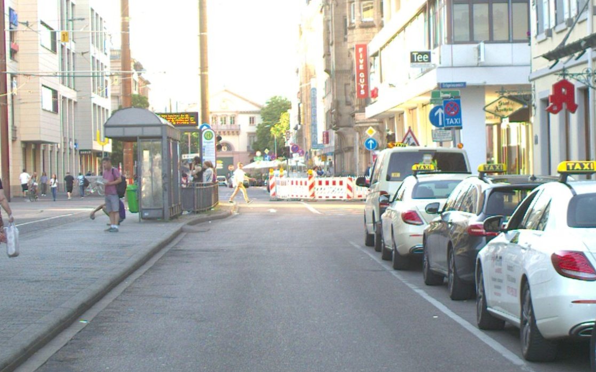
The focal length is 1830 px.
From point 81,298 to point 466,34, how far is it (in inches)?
1674

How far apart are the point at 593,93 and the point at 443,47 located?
3153 cm

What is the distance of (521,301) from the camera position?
51.4 ft

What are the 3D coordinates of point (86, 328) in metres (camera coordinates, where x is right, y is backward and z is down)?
(-2.09, -18.07, 1.40)

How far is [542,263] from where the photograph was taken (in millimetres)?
14604

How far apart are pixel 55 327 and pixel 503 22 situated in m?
46.5

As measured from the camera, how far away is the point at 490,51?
61310 millimetres

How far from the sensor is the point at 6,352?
14.2 meters

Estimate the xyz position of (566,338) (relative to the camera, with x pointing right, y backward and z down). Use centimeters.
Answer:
(204, -1395, 115)

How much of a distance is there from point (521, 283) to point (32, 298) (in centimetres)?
665

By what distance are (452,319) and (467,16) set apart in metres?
43.3

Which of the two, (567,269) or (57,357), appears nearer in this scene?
(567,269)

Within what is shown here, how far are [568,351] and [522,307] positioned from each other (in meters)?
1.38

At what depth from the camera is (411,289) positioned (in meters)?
23.8

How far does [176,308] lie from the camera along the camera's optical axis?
20.6 metres

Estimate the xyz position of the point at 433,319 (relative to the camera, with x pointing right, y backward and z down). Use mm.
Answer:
(1392, -18942, 1376)

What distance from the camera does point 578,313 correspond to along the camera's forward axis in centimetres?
1364

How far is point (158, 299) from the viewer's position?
22.2 meters

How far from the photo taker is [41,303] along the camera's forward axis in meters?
19.3
